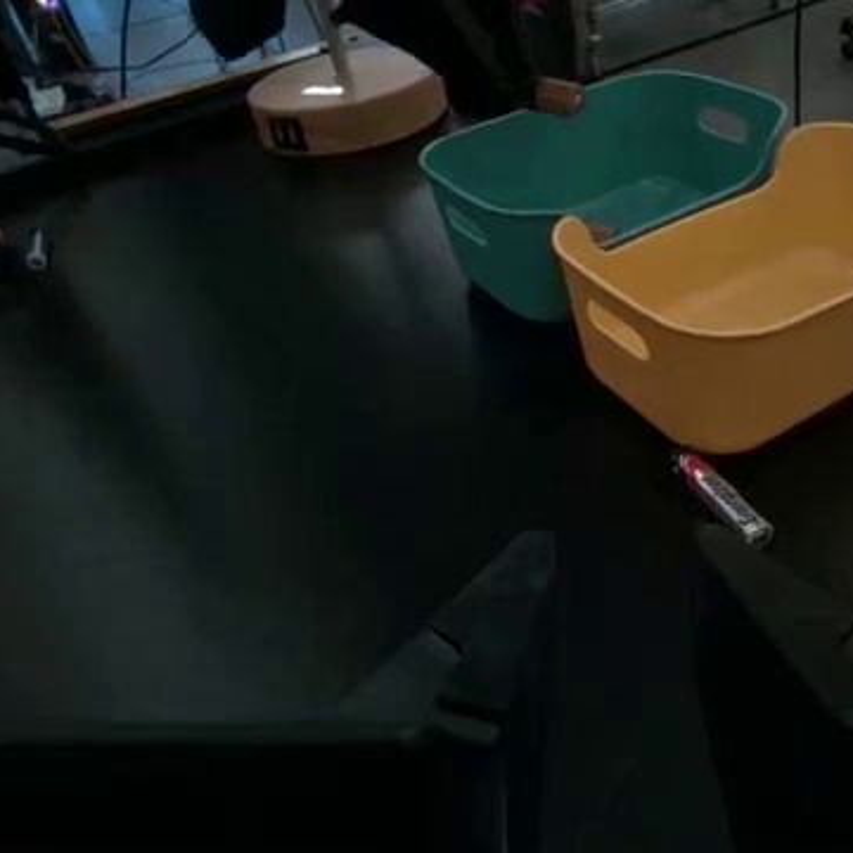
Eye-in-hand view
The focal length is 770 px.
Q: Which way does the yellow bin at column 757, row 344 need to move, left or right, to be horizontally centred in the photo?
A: left
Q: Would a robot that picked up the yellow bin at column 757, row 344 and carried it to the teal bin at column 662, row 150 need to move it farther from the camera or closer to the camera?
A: farther
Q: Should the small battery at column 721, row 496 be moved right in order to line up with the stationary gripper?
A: No.
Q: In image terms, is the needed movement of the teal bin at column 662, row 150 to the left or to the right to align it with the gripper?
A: left
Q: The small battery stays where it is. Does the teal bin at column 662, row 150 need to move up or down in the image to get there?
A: down
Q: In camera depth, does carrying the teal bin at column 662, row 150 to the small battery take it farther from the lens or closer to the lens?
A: closer
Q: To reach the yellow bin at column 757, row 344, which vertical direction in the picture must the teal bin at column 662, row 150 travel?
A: down
